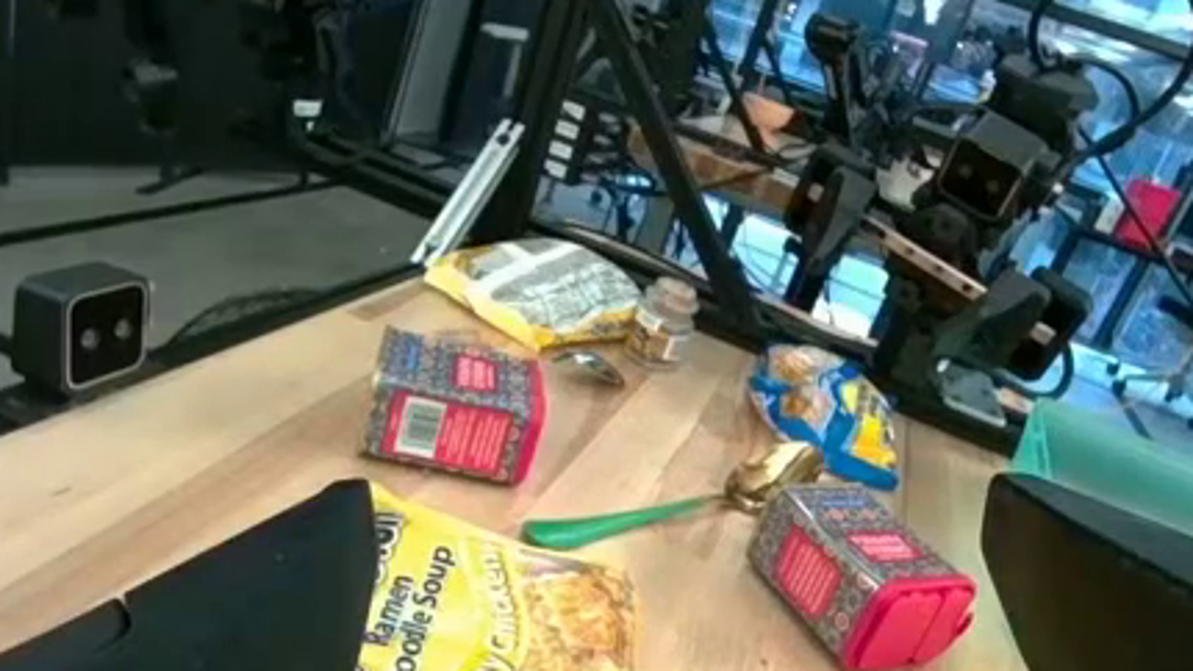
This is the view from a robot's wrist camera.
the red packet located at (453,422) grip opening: 7.7 cm
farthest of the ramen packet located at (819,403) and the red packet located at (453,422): the ramen packet
